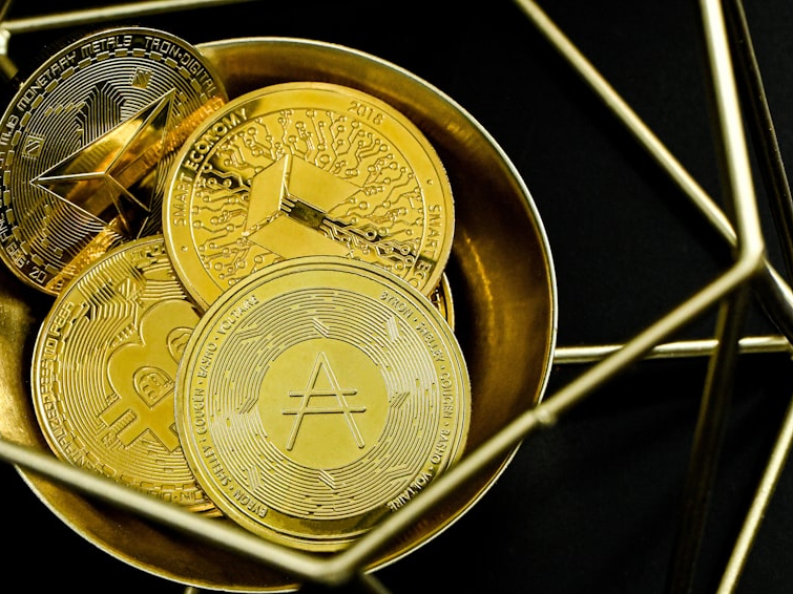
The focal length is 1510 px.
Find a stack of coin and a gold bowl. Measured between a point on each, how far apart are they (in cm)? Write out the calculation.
Stack of coin: at (231, 284), depth: about 20.9 cm
Gold bowl: at (474, 277), depth: about 22.9 cm
Offset in the image plane: about 3.6 cm
Depth offset = 22.9 - 20.9 = 2.0 cm
Straight-line distance = sqrt(offset in the image plane^2 + depth offset^2) = sqrt(3.6^2 + 2.0^2) = 4.1 cm
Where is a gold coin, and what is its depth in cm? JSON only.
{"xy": [307, 189], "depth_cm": 21.6}
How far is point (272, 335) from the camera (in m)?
0.205
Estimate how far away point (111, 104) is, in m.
0.215
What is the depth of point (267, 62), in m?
0.222
